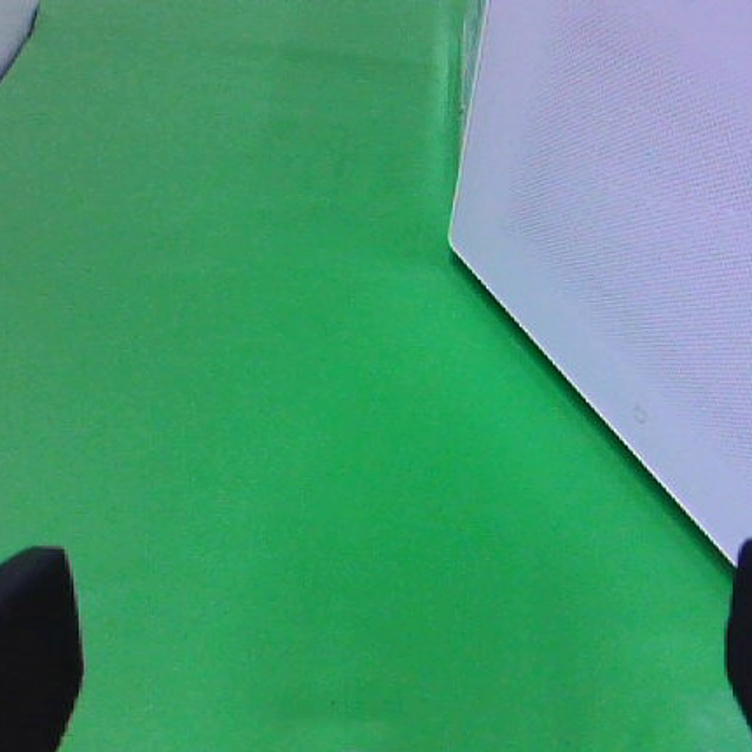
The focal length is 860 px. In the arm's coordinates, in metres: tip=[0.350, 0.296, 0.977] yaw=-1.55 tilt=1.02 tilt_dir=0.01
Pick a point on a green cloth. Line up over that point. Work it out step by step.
Green cloth: at (175, 340)
Where the gripper would land: below the image
Offset right in the image ≈ -0.116 m
Offset up in the image ≈ 0.268 m
Image right, in the arm's axes = (cos(yaw), sin(yaw)) = (cos(-1.55), sin(-1.55)) = (0.021, -1.000)
Image up, in the arm's axes = (-sin(yaw), cos(yaw)) = (1.000, 0.021)
Move = offset right × image right + offset up × image up = -0.116 × (0.021, -1.000) + 0.268 × (1.000, 0.021) = (0.266, 0.122) m
Target = tip + move = (0.350, 0.296) + (0.266, 0.122) = (0.616, 0.418) m
Length of the move = √(0.266² + 0.122²) = 0.293 m
Lined up before moving (within 0.02 m)? 0.293 ≥ 0.02, so no
